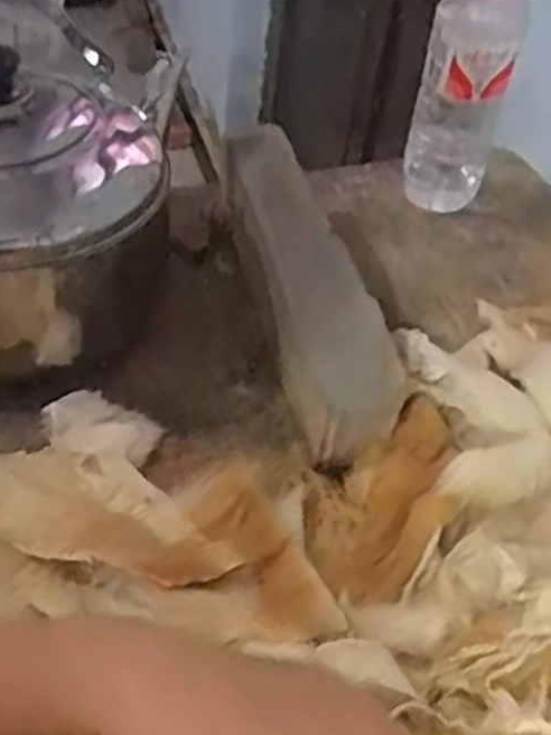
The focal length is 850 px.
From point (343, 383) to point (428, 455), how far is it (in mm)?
68

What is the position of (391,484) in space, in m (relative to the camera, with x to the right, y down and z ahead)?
(0.069, 0.071, 0.516)

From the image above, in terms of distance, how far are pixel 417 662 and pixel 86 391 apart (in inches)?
10.59

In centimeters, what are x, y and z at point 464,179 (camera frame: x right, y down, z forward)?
(16.1, -16.0, 75.4)

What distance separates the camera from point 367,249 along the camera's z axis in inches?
28.66

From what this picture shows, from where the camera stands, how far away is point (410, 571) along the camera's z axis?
1.555ft

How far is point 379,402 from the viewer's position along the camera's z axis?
51.8cm

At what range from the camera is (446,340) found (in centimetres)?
65.0

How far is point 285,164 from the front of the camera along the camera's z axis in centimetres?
64.9

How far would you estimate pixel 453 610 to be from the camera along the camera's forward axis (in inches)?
17.06

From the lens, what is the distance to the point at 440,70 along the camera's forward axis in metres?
0.686

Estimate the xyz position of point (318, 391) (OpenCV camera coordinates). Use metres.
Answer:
(0.027, 0.016, 0.546)

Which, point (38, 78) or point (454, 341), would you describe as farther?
point (454, 341)

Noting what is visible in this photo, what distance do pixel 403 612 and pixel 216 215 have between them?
0.396 m

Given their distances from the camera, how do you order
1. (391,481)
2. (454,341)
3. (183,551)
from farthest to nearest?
(454,341) → (391,481) → (183,551)

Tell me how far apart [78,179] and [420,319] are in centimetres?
27.9

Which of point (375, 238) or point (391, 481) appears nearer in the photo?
point (391, 481)

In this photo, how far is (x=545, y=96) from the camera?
2.870ft

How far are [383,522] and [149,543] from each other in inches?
5.39

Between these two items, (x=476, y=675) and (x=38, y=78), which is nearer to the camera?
(x=476, y=675)

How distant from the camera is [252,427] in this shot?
565 millimetres

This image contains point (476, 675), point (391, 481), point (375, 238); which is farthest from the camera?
point (375, 238)

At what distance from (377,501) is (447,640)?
10.6 centimetres
